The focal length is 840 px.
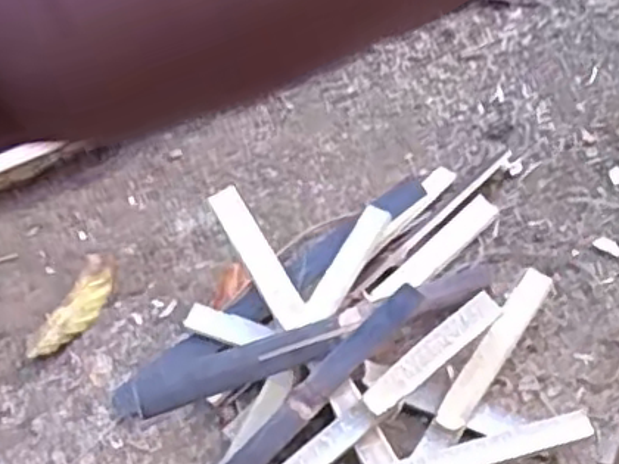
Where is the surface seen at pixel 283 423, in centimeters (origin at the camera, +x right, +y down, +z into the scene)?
(-2.0, 15.1, 66.9)

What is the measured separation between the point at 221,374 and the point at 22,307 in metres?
0.274

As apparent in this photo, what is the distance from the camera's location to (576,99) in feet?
2.858

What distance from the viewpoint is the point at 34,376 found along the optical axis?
77.5 cm

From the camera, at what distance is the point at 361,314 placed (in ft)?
2.301

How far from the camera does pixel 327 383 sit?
0.670 m

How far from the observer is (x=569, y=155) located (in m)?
0.830

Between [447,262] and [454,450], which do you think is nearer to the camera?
[454,450]

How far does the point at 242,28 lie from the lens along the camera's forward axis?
0.792 ft

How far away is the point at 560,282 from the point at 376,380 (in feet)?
0.653

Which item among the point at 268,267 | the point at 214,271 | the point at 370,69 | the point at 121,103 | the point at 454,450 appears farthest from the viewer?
the point at 370,69

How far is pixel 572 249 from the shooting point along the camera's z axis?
760mm

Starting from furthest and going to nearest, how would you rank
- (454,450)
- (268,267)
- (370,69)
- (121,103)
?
1. (370,69)
2. (268,267)
3. (454,450)
4. (121,103)

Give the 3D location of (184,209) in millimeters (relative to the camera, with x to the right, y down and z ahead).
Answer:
(-123, -22, 865)

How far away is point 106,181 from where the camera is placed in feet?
2.998

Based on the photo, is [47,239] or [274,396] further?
[47,239]

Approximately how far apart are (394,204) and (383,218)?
0.058 ft

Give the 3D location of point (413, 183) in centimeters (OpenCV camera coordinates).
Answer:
(9.5, -4.4, 76.0)

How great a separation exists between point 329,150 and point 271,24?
64.9 centimetres

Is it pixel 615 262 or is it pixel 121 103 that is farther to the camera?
pixel 615 262

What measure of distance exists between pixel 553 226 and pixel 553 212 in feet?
0.053

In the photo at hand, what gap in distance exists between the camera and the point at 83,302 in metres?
0.797

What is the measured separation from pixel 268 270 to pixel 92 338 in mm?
178
